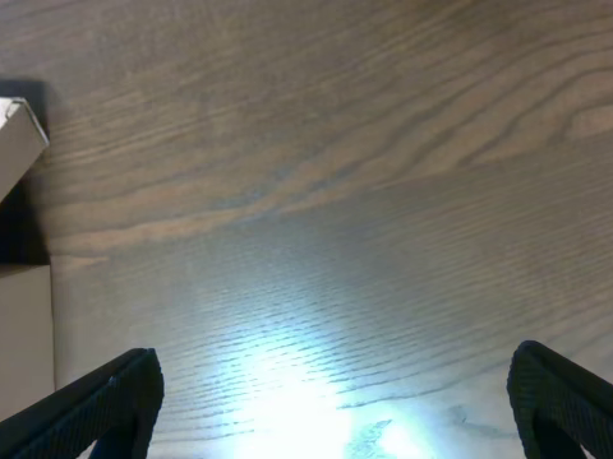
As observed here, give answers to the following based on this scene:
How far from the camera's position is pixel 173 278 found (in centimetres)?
33.7

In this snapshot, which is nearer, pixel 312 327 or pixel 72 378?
pixel 312 327

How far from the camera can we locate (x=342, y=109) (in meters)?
0.30

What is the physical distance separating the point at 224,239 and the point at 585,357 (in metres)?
0.29

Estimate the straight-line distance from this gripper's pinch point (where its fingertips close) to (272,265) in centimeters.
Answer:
23.2

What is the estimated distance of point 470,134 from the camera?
0.29 m

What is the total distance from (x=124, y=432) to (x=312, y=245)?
9.42 inches

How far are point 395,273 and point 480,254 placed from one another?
6.5 cm

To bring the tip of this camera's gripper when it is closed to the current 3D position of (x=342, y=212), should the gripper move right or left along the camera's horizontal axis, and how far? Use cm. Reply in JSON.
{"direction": "right", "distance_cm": 2.2}

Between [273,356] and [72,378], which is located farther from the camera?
[72,378]

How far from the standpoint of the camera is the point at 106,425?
0.08m

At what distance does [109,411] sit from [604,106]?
0.34m

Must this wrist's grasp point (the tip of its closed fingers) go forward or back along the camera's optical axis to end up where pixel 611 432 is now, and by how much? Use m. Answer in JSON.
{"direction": "back", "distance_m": 0.035}

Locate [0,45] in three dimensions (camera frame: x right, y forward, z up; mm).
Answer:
(-238, 335, 144)

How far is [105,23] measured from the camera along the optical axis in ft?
1.06

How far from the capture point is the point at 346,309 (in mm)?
321

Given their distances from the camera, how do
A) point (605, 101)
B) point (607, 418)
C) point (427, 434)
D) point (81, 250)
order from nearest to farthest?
point (607, 418) → point (605, 101) → point (427, 434) → point (81, 250)

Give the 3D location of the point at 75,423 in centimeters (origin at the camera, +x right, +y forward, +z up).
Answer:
(-3.7, 6.9, -3.1)

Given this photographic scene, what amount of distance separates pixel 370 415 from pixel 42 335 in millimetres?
270

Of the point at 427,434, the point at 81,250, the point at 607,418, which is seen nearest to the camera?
the point at 607,418

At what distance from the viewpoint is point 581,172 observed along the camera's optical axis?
0.29m

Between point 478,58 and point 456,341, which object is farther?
point 456,341

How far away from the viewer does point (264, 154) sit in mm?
316

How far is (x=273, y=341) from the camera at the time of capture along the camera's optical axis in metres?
0.33

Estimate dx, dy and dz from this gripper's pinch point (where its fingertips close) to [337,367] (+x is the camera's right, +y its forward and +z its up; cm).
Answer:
(1.9, 23.2, -7.5)

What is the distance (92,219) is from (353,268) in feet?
0.69

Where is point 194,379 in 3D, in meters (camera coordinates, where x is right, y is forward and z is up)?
(-0.091, 0.344, -0.123)
